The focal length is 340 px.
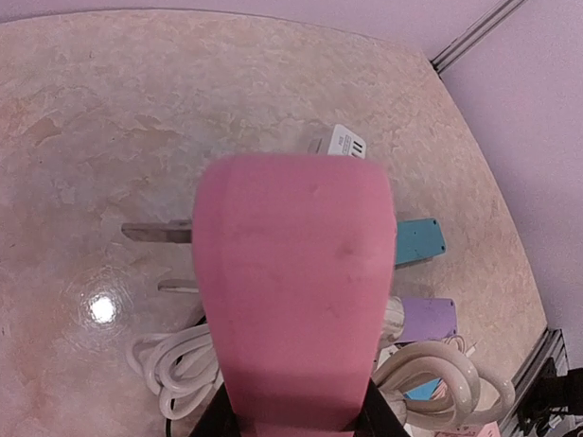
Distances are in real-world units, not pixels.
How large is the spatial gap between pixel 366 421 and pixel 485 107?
840mm

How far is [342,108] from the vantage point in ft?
1.517

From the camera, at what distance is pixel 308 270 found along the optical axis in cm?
4.7

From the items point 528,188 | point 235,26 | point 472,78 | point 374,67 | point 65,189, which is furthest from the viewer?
point 472,78

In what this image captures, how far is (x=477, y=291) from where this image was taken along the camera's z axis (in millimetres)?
466

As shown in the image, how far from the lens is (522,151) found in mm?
635

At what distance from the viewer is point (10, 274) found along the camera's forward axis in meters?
0.204

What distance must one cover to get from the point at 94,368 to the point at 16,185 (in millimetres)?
174

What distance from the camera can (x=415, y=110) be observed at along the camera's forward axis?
0.568 m

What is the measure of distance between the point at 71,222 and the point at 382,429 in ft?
0.926

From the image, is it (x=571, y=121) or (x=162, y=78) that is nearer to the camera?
(x=162, y=78)

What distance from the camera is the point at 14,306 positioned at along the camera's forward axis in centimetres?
19.8

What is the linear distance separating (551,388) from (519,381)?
84mm

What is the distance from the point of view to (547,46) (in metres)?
0.519

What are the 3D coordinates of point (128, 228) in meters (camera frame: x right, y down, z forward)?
(-0.139, 0.009, 0.262)

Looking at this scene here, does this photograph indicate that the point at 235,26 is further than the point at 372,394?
Yes

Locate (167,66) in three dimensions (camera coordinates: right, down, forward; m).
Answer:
(-0.147, -0.179, 0.349)

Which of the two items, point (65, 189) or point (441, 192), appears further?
point (441, 192)

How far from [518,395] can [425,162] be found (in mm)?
451

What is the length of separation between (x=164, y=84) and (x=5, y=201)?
211 millimetres

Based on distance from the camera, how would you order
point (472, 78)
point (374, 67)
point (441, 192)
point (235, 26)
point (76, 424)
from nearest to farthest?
point (76, 424) < point (235, 26) < point (441, 192) < point (374, 67) < point (472, 78)

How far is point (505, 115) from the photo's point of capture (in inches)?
25.75

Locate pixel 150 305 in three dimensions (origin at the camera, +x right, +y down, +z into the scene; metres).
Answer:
(-0.118, 0.073, 0.256)
